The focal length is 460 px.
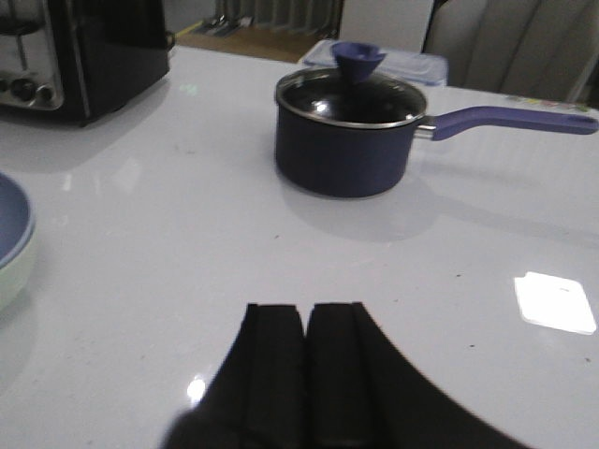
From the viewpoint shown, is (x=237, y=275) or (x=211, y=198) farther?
(x=211, y=198)

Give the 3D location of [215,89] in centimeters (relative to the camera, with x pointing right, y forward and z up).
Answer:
(-13.3, 76.4, 20.6)

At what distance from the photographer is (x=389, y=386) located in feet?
0.275

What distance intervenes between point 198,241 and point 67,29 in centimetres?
29.9

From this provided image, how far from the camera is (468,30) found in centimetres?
144.1

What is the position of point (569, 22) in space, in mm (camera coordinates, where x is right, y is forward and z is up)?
(761, 1294, 532)

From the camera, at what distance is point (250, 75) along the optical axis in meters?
0.834

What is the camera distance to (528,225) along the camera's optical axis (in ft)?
1.658

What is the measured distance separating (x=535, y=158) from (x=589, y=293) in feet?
0.918

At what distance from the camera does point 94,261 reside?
402 millimetres

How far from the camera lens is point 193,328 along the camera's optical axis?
35.0 centimetres

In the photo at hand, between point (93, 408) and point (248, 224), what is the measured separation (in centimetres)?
22.0

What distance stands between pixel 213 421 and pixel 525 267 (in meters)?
0.436

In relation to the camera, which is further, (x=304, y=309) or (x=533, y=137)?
(x=533, y=137)

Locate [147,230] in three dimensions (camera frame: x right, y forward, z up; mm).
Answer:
(-143, 444, -16)

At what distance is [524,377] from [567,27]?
129.7cm

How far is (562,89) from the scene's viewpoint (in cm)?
128.4

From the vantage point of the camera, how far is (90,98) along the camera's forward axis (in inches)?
22.83

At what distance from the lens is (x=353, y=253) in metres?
0.440

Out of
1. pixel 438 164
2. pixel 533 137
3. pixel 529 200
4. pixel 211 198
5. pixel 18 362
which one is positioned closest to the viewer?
pixel 18 362

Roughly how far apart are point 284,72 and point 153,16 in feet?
0.875

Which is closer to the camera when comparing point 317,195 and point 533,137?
point 317,195

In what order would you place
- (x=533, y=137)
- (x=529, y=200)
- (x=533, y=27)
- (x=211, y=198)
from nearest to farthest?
(x=211, y=198) < (x=529, y=200) < (x=533, y=137) < (x=533, y=27)
